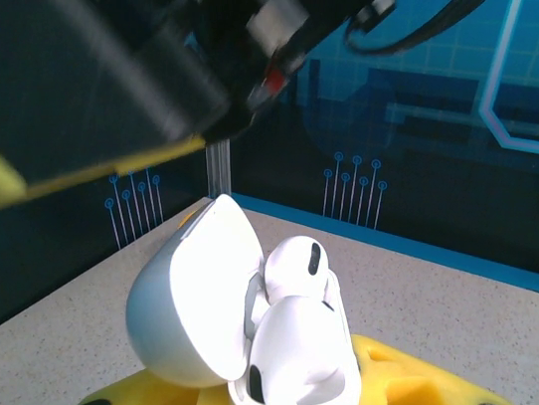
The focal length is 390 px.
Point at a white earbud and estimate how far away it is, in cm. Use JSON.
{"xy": [297, 266], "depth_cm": 8.0}
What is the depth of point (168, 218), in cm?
78.2
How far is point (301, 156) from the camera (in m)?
0.781
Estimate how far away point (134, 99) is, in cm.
7.7
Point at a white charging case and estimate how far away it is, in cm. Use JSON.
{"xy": [191, 317], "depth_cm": 5.1}
